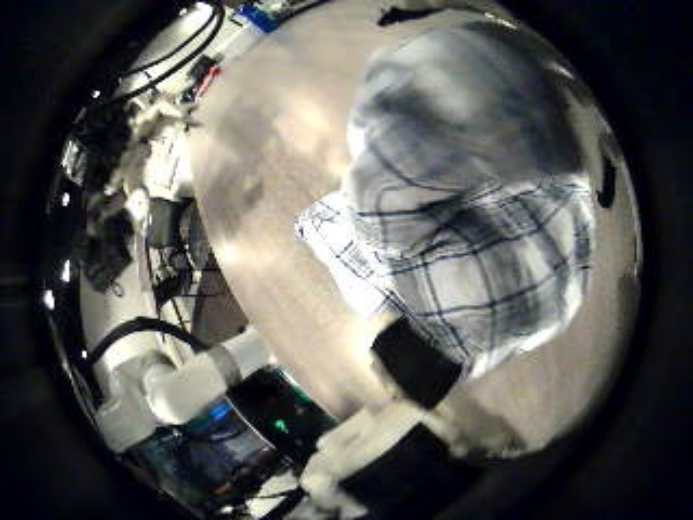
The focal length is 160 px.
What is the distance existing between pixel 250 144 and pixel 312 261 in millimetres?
249

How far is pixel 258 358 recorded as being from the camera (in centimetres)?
31.0

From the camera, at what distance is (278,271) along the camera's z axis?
0.743 ft

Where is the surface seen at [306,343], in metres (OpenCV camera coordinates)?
(-0.050, 0.128, 0.219)

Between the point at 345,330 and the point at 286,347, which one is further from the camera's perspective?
the point at 286,347

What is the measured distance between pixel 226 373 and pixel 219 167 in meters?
0.43

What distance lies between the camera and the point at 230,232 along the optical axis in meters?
0.27

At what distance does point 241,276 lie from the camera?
26.5 cm

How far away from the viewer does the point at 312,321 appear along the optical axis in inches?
8.28

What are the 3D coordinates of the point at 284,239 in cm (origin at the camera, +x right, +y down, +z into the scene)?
(-7.7, -2.3, 21.6)

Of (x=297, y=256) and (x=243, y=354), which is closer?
(x=297, y=256)

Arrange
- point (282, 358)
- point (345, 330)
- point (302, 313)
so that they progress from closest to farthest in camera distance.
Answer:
point (345, 330) → point (302, 313) → point (282, 358)

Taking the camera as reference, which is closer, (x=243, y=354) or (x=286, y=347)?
(x=286, y=347)

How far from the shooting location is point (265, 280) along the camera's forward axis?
0.787 ft

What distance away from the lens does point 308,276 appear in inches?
8.12

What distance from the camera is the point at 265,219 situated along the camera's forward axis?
228 mm

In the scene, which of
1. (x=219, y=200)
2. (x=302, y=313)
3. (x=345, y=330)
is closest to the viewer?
(x=345, y=330)

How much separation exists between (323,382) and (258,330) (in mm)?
145

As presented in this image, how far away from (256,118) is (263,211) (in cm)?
20.0

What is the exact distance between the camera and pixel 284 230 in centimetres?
21.5

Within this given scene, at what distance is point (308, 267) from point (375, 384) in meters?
0.18

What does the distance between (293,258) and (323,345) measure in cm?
12.6

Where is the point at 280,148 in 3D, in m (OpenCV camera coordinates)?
(-0.090, -0.160, 0.207)
